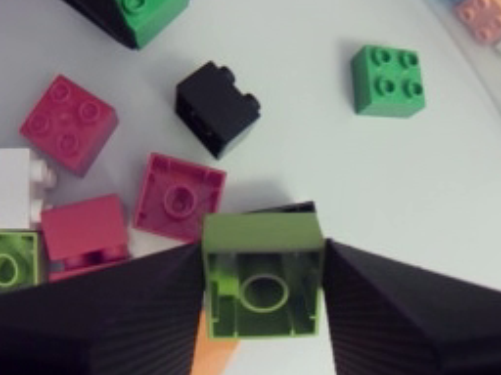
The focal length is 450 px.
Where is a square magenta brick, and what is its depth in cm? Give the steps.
Location: (181, 194)
Edge pixels: (141, 189), (216, 208)
Apparent size = √((216 − 141)² + (208 − 189)²) = 77 px
Actual size ≈ 3.2 cm
Distance from the camera = focal length × actual size / apparent size = 450 × 3.2 / 77 = 18.7 cm
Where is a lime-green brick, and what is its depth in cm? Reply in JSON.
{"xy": [259, 247], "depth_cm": 10.7}
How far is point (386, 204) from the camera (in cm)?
21.6
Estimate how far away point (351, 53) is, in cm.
23.5
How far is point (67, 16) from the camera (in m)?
0.20
